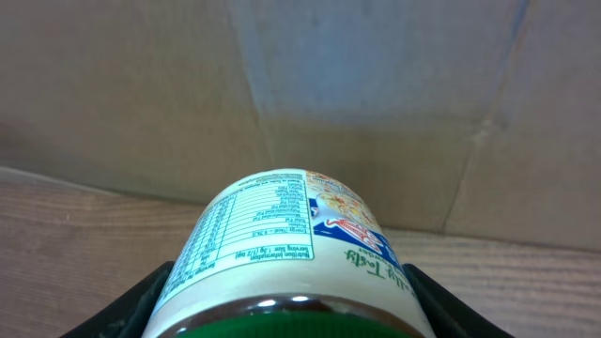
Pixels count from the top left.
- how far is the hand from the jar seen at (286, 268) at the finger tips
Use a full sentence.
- Measured from the fingertips, the jar seen at (286, 268) is 3.4 cm away.
